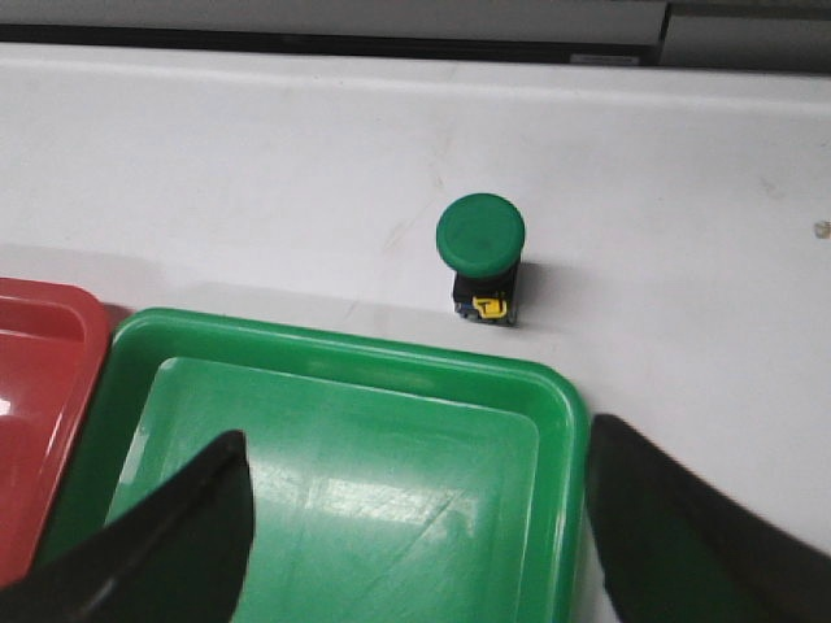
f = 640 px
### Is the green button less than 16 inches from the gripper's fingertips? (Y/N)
Y

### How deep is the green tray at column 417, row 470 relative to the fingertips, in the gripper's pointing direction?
Looking down the gripper's axis, the fingertips are behind the green tray by 6.6 inches.

